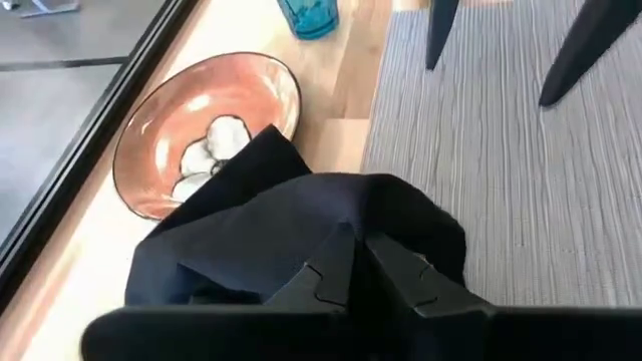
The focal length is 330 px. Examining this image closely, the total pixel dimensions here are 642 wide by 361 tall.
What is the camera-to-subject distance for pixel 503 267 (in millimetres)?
223

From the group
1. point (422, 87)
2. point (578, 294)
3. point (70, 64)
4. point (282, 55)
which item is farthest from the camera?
point (70, 64)

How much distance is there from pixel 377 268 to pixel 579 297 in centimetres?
20.1

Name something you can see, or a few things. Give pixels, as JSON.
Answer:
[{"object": "napkin", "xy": [331, 215]}]

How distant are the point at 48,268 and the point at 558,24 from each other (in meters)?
0.561

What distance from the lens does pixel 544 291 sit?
20.9 centimetres

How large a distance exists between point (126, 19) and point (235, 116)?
3.176 m

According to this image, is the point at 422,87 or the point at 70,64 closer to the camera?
the point at 422,87

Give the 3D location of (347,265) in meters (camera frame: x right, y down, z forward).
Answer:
(0.005, 0.019, 0.075)

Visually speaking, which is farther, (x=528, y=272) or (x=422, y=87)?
(x=422, y=87)

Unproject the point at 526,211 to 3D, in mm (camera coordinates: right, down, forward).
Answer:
(149, 20, 237)

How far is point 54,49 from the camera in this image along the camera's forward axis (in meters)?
2.793

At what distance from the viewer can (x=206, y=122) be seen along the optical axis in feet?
1.175

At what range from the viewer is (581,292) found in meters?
0.204

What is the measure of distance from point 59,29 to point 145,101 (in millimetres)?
3663

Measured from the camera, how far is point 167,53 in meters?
0.468

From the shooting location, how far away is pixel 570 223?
0.740ft

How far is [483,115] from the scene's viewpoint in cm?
28.5
